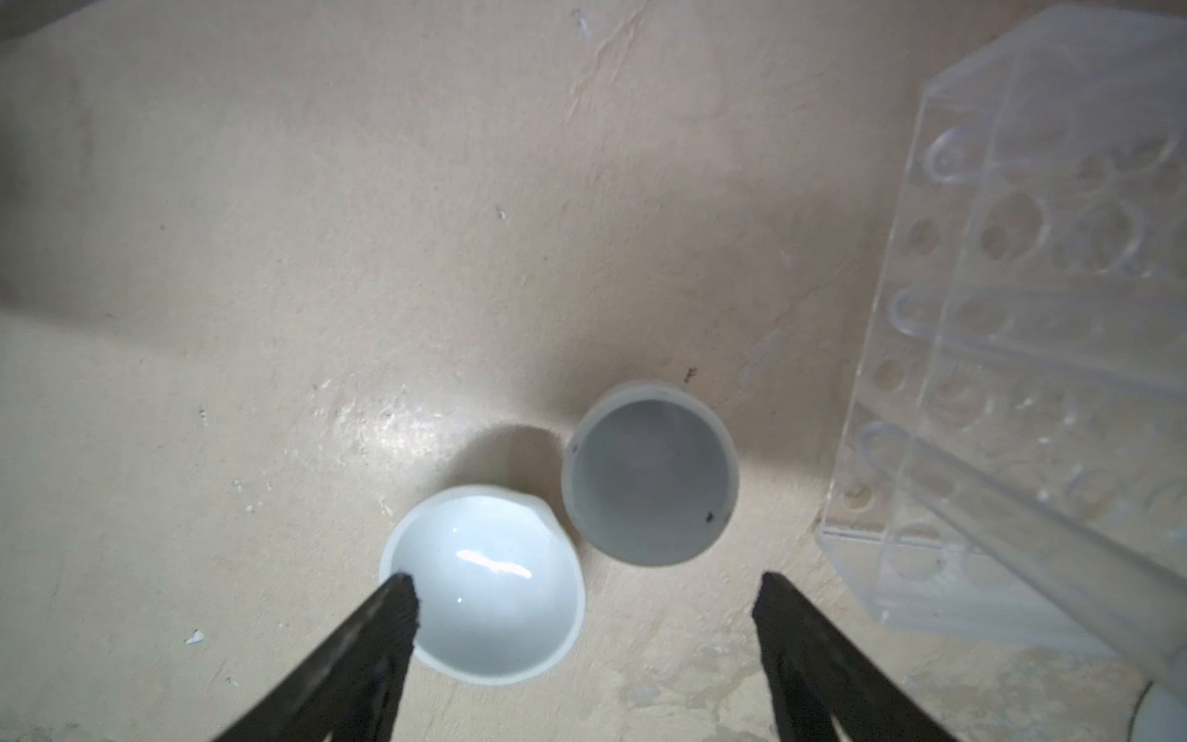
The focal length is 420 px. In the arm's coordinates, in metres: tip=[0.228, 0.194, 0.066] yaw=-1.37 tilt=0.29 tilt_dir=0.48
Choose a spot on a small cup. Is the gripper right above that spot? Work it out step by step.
Small cup: pixel (649, 472)
Where the gripper would land: (587, 559)
Offset right in the image ≈ 0.018 m
Offset up in the image ≈ 0.013 m
Image right, in the arm's axes = (cos(yaw), sin(yaw)) = (cos(-1.37), sin(-1.37)) = (0.199, -0.980)
Image up, in the arm's axes = (-sin(yaw), cos(yaw)) = (0.980, 0.199)
Move = offset right × image right + offset up × image up = 0.018 × (0.199, -0.980) + 0.013 × (0.980, 0.199) = (0.016, -0.015) m
Target = tip + move = (0.228, 0.194) + (0.016, -0.015) = (0.244, 0.179) m
Distance to move = √(0.016² + (-0.015)²) = 0.022 m
Lined up (within 0.02 m)? 0.022 ≥ 0.02, so no
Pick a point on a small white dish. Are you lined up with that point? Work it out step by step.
Small white dish: pixel (484, 550)
Where the gripper would land: (587, 559)
Offset right in the image ≈ -0.036 m
Offset up in the image ≈ -0.017 m (measured parallel to the ground, though from here the point appears above the landing spot)
Image right, in the arm's axes = (cos(yaw), sin(yaw)) = (cos(-1.37), sin(-1.37)) = (0.199, -0.980)
Image up, in the arm's axes = (-sin(yaw), cos(yaw)) = (0.980, 0.199)
Move = offset right × image right + offset up × image up = -0.036 × (0.199, -0.980) + (-0.017) × (0.980, 0.199) = (-0.024, 0.032) m
Target = tip + move = (0.228, 0.194) + (-0.024, 0.032) = (0.204, 0.226) m
Distance to move = √((-0.024)² + 0.032²) = 0.040 m
Lined up (within 0.02 m)? 0.040 ≥ 0.02, so no
